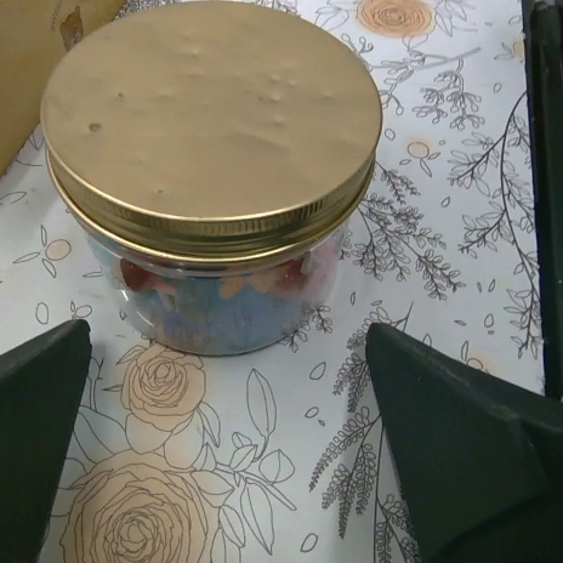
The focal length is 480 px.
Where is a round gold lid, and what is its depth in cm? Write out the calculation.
Pixel: (212, 126)
Edges: (44, 131), (380, 131)
Apparent size = 380 − 44 = 336 px
Physical size ≈ 7.5 cm
Depth = focal length × physical size / apparent size = 480 × 7.5 / 336 = 10.7 cm
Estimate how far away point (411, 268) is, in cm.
16.8
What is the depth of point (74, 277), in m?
0.17
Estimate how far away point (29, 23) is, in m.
0.18
